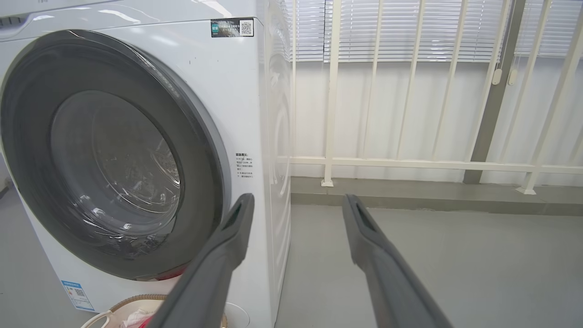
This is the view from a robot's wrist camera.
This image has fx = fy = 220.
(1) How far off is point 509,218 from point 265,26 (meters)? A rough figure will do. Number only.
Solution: 1.45
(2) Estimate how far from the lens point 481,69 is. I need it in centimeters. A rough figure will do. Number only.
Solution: 114
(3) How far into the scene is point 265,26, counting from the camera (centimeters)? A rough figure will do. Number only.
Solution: 37
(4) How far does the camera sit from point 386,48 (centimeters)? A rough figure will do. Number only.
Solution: 116
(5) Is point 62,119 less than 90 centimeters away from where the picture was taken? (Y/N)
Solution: Y
